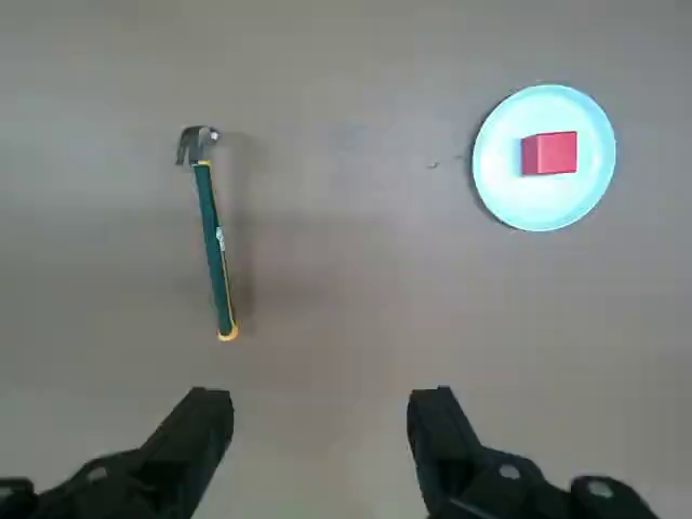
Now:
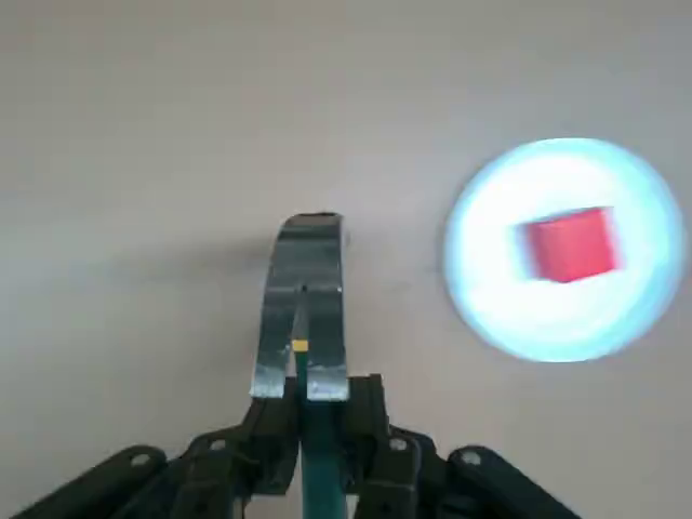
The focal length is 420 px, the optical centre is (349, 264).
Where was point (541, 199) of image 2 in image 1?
[537, 127]
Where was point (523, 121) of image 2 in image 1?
[538, 74]
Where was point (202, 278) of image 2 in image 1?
[312, 137]
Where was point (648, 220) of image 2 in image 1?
[601, 153]
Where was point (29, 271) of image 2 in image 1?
[199, 111]
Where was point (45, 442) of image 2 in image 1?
[188, 227]
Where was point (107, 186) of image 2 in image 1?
[262, 63]
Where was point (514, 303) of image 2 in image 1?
[506, 191]
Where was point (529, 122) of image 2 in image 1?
[541, 75]
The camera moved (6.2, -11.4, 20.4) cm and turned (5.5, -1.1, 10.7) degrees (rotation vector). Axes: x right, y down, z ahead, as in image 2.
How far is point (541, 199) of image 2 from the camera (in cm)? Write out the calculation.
In image 1: (537, 127)
Lens distortion: small
With the camera's turn undone = (537, 127) rotated by (-5.5, 1.1, -10.7) degrees = (516, 137)
Disparity in y = 137 − 199 = -62 px
Pixels from centre = 137 − 264 = -127 px
Depth = (focal length × move down − pixels from centre × move ahead) ÷ disparity = (420 × (-11.4) − (-127) × 20.4) ÷ (-62) = (-4788 − (-2590.8)) ÷ (-62) = -2197.2 ÷ (-62) = 35.4 cm
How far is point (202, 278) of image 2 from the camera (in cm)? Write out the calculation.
In image 1: (312, 137)
Lens distortion: small
With the camera's turn undone = (312, 137) rotated by (-5.5, 1.1, -10.7) degrees = (302, 188)
Disparity in x = 302 − 202 = 100 px
Pixels from centre = 302 − 349 = -47 px
Depth = (focal length × move right − pixels from centre × move ahead) ÷ disparity = (420 × 6.2 − (-47) × 20.4) ÷ 100 = (2604 − (-958.8)) ÷ 100 = 3562.8 ÷ 100 = 35.6 cm
